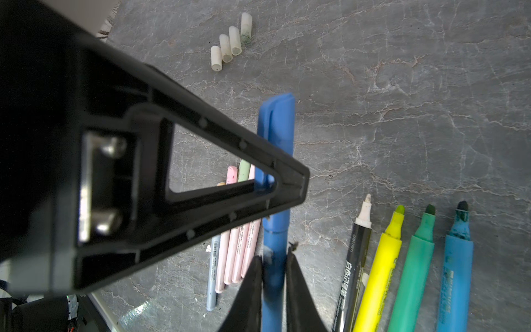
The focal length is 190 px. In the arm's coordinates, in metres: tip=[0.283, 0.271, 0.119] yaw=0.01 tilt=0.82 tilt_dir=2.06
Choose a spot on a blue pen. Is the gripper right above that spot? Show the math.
Blue pen: at (460, 240)
Going straight down, the gripper lands at: (317, 237)
Error right in the picture ≈ 0.104 m
Error up in the picture ≈ 0.006 m
Picture right, in the arm's axes = (cos(yaw), sin(yaw)) = (cos(0.01), sin(0.01)) = (1.000, 0.010)
Picture up, in the arm's axes = (-sin(yaw), cos(yaw)) = (-0.010, 1.000)
Move = error right × picture right + error up × picture up = 0.104 × (1.000, 0.010) + 0.006 × (-0.010, 1.000) = (0.104, 0.007) m
Target = tip + move = (0.283, 0.271) + (0.104, 0.007) = (0.387, 0.278) m
Distance to move = √(0.104² + 0.007²) = 0.104 m
Lined up (within 0.02 m)? 0.104 ≥ 0.02, so no
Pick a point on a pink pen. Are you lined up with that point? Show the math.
Pink pen: at (222, 242)
Going straight down, the gripper lands at: (317, 237)
Error right in the picture ≈ -0.111 m
Error up in the picture ≈ -0.010 m
Picture right, in the arm's axes = (cos(yaw), sin(yaw)) = (cos(0.01), sin(0.01)) = (1.000, 0.010)
Picture up, in the arm's axes = (-sin(yaw), cos(yaw)) = (-0.010, 1.000)
Move = error right × picture right + error up × picture up = -0.111 × (1.000, 0.010) + (-0.010) × (-0.010, 1.000) = (-0.111, -0.011) m
Target = tip + move = (0.283, 0.271) + (-0.111, -0.011) = (0.172, 0.260) m
Distance to move = √((-0.111)² + (-0.011)²) = 0.112 m
Lined up (within 0.02 m)? 0.112 ≥ 0.02, so no
